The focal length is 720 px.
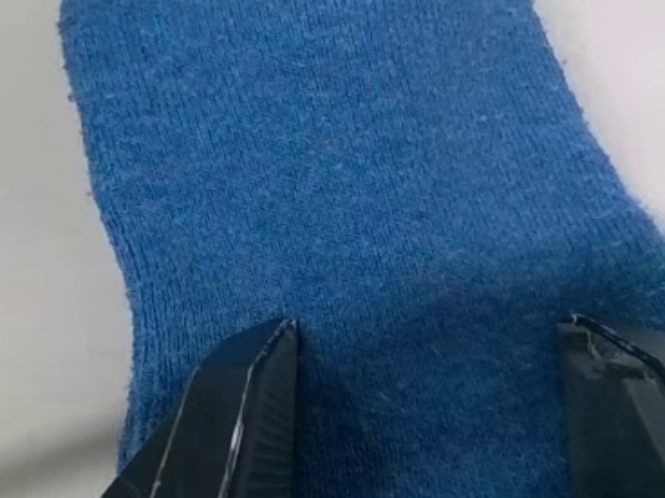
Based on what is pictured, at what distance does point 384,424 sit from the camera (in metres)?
0.091

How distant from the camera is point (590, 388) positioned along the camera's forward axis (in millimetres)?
81

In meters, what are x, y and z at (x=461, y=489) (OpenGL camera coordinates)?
(0.016, -0.030, -0.087)

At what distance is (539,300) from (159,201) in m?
0.055

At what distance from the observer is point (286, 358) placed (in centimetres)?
8.9

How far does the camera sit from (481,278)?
9.5cm

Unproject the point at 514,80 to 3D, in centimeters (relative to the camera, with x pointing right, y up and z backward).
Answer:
(2.8, 2.6, -11.0)

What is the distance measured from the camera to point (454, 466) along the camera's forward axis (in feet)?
0.290

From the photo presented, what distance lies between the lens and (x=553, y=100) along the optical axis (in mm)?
109

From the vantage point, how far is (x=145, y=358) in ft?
0.308

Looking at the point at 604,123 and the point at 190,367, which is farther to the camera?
the point at 604,123

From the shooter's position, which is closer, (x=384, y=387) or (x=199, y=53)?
(x=384, y=387)

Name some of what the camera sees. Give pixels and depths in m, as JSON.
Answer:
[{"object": "blue fabric", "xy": [374, 161], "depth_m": 0.104}]

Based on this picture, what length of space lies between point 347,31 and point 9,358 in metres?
0.071

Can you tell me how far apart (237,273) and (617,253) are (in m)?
0.052

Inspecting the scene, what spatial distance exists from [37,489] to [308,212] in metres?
0.053

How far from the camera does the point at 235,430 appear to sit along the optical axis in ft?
0.225

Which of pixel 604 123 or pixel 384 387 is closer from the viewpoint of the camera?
pixel 384 387
